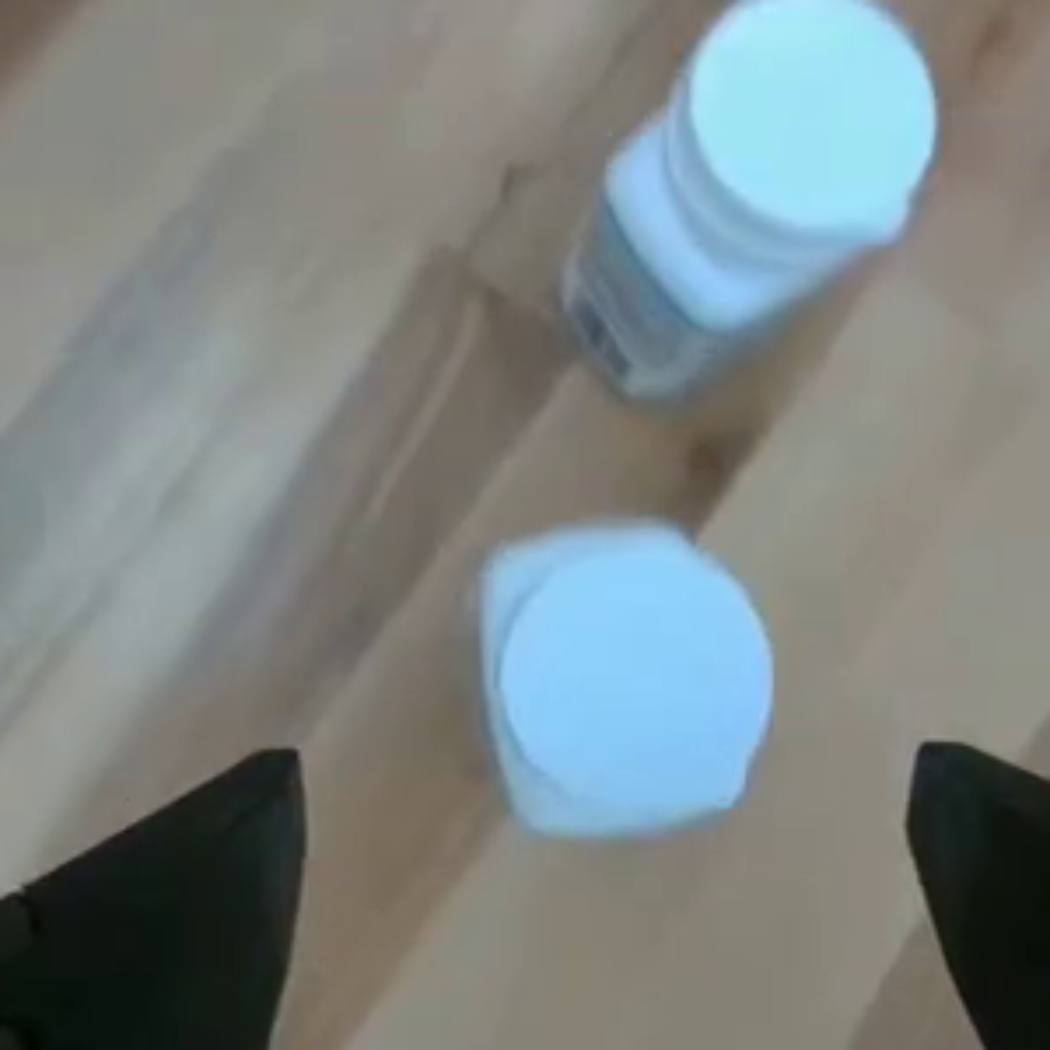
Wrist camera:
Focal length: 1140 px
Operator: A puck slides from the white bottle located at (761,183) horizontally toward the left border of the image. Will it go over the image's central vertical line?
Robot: Yes.
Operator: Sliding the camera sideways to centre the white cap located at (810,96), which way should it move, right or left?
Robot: Right.
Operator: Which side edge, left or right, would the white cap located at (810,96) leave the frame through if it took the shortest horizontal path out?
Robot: Right.
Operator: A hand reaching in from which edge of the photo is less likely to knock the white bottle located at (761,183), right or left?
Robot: Left.
